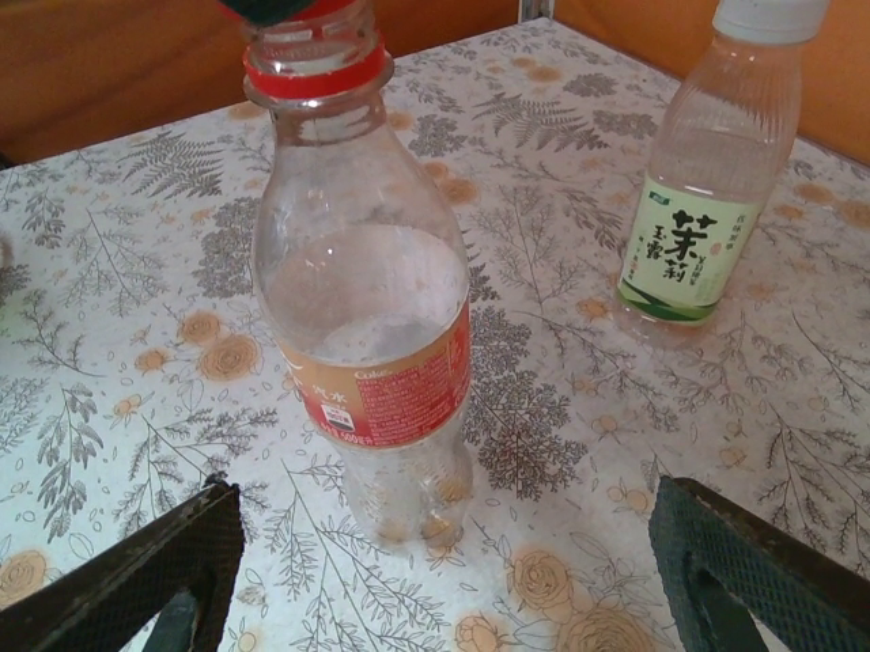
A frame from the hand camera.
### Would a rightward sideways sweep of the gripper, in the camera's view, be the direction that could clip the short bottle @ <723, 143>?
yes

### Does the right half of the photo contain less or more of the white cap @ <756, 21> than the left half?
more

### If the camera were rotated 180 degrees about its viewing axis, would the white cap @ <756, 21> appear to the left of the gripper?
yes

